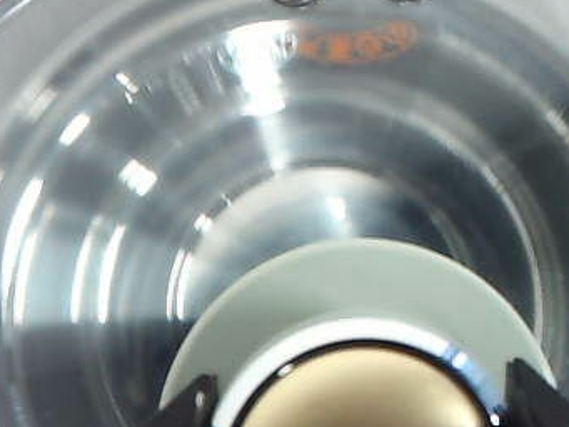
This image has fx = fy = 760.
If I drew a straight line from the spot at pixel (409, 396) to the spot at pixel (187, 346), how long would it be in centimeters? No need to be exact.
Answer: Straight line: 4cm.
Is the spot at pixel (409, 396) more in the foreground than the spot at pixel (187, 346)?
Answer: Yes.
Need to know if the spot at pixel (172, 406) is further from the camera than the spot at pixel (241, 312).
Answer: No.
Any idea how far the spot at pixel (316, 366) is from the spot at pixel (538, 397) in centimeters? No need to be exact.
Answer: I get 3cm.
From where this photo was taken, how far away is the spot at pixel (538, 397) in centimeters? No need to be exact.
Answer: 9cm, roughly.
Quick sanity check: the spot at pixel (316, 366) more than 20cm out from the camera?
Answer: No.
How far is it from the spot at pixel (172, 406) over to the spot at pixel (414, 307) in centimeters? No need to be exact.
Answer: It comes to 4cm.
